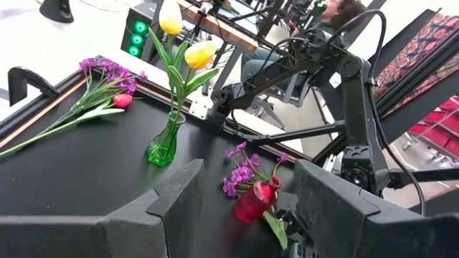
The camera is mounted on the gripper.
If the camera image were flipped horizontally, on which side of the green vase at <161, 147> would the red vase at <257, 200> appear, left or right?
left
In a mirror-image copy of the picture, is the red vase at <257, 200> farther left than the green vase at <161, 147>?
yes
Would a small leftward shift of the gripper, as seen by the wrist camera, take it away from or toward the long leaf at <206, 75>?
toward
